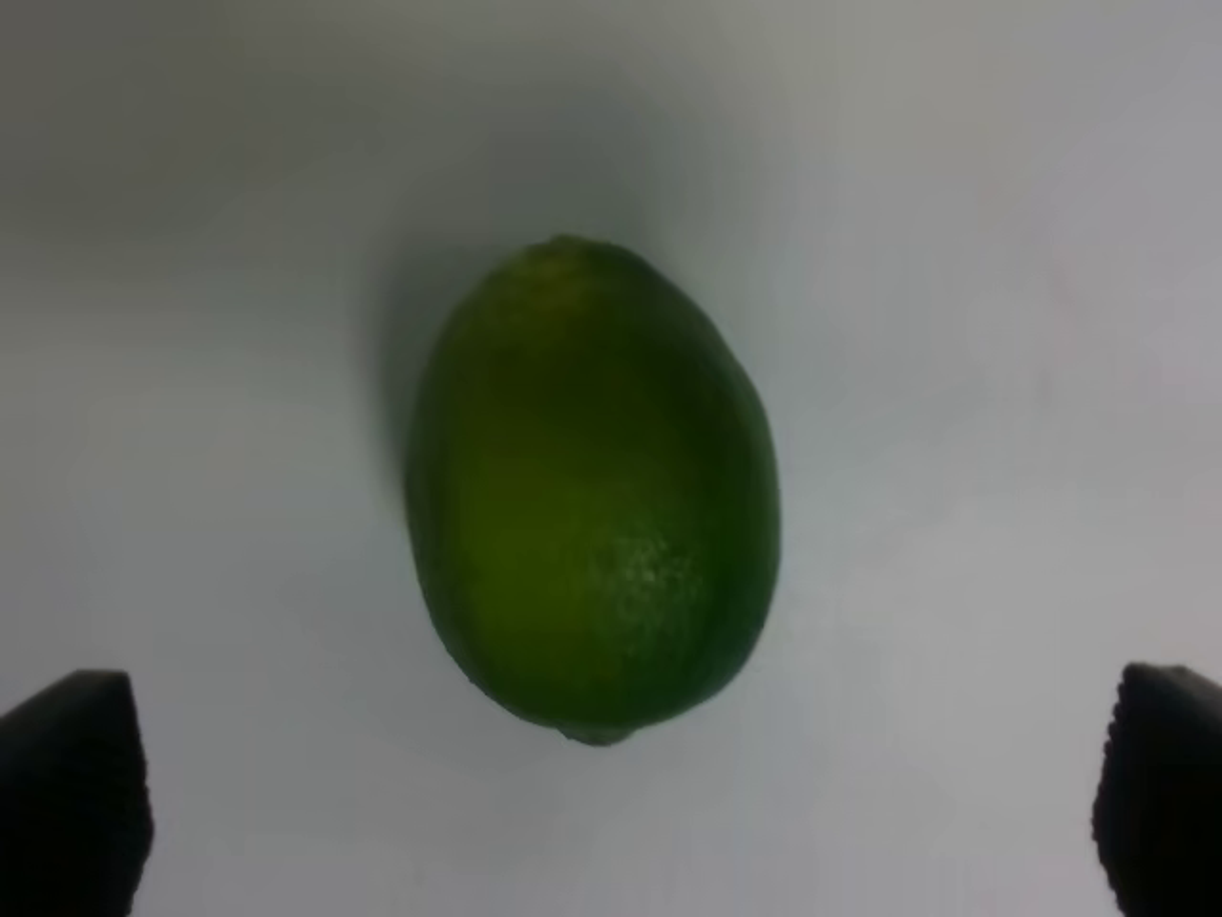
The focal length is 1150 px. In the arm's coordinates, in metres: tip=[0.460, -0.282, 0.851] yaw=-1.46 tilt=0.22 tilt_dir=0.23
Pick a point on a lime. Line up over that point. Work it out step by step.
Lime: pixel (594, 488)
Spot straight below the gripper: (646, 620)
Error right in the image ≈ -0.007 m
Error up in the image ≈ 0.020 m
Image right, in the arm's axes = (cos(yaw), sin(yaw)) = (cos(-1.46), sin(-1.46)) = (0.111, -0.994)
Image up, in the arm's axes = (-sin(yaw), cos(yaw)) = (0.994, 0.111)
Move = error right * image right + error up * image up = -0.007 * (0.111, -0.994) + 0.020 * (0.994, 0.111) = (0.019, 0.009) m
New position = tip + move = (0.460, -0.282) + (0.019, 0.009) = (0.479, -0.273) m
Distance to move = sqrt(0.019^2 + 0.009^2) = 0.021 m
Lined up before the move (within 0.02 m)? 0.021 >= 0.02, so no
